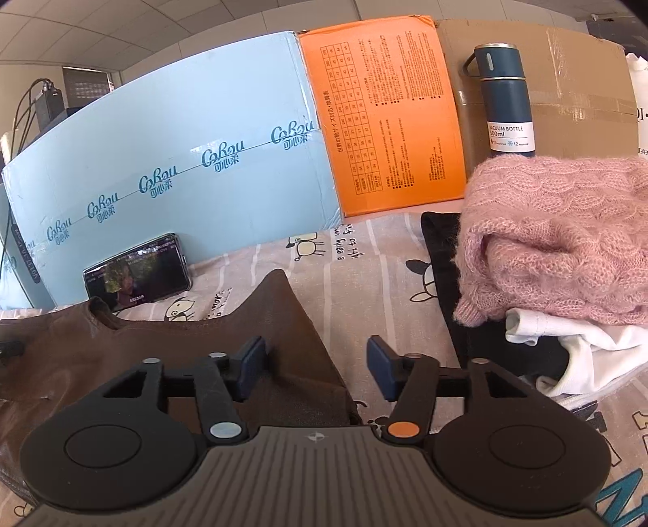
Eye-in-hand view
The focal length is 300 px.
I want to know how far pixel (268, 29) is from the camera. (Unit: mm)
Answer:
2971 millimeters
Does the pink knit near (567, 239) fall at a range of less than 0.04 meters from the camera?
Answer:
no
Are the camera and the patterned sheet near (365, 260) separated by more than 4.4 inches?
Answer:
yes
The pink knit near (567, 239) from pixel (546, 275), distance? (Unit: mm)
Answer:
19 millimeters
